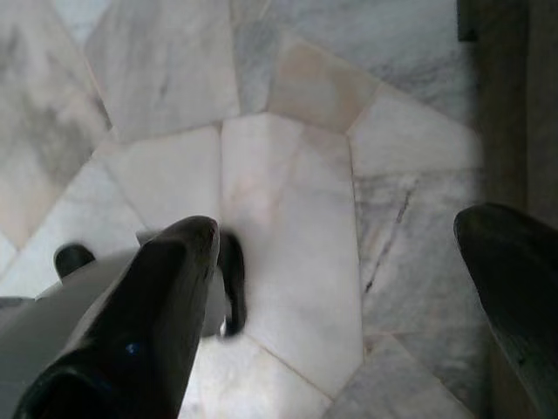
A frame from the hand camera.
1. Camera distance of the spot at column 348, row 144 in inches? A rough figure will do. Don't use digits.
Twenty-six inches
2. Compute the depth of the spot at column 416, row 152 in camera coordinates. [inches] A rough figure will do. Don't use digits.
Twenty-six inches
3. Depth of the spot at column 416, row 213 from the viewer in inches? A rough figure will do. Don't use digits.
Twenty-six inches
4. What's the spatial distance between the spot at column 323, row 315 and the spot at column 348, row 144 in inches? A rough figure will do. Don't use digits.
Thirteen inches
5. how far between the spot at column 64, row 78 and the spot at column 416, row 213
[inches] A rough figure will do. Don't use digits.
Twenty-eight inches
